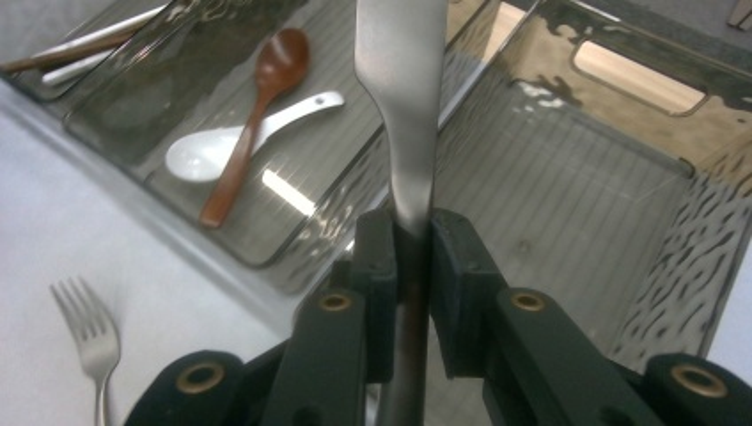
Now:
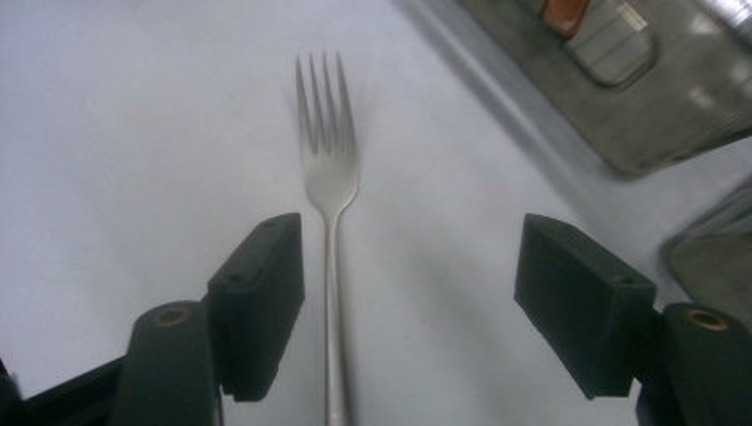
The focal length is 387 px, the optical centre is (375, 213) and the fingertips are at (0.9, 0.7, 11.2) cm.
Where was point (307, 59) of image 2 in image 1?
[59, 285]
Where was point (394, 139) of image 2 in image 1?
[141, 313]
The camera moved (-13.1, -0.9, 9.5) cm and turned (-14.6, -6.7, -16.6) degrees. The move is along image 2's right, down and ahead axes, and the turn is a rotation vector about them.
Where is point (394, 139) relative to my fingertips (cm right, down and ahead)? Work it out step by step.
Same point in image 1: (141, 313)
Lens distortion: small
Corrected for the turn = (141, 313) rotated by (14.6, 6.7, 16.6) degrees = (197, 151)
Shift in x = 197 − 394 = -197 px
Pixels from centre = 197 − 375 = -178 px
Depth = (focal length × move right − pixels from centre × move ahead) ÷ shift = (387 × (-13.1) − (-178) × 9.5) ÷ (-197) = (-5069.7 − (-1691)) ÷ (-197) = -3378.7 ÷ (-197) = 17.2 cm
Right of the camera = (x − centre x) × depth ÷ focal length = (394 − 375) × 17.2 ÷ 387 = 0.8 cm
Down from the camera = (y − centre y) × depth ÷ focal length = (139 − 213) × 17.2 ÷ 387 = -3.3 cm
Offset = (right, down, depth) − fingertips = (0.8, -3.3, 17.2) − (0.9, 0.7, 11.2) = (-0.1, -4.0, 6.0) cm
Would the fingertips close on that exact spot? no
